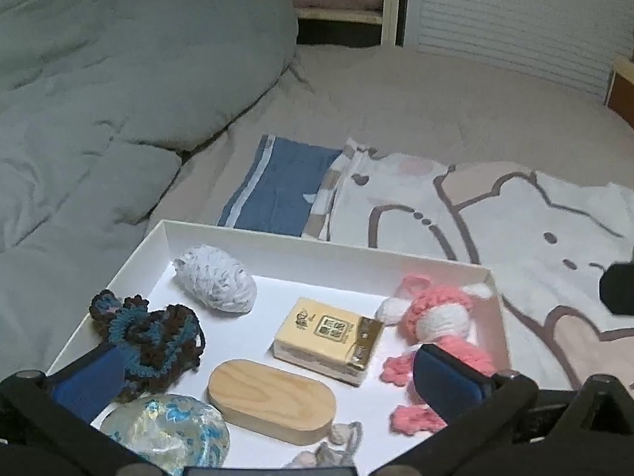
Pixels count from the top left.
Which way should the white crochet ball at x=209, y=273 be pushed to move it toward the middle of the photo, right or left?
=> right
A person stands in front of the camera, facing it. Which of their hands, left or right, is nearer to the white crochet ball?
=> right
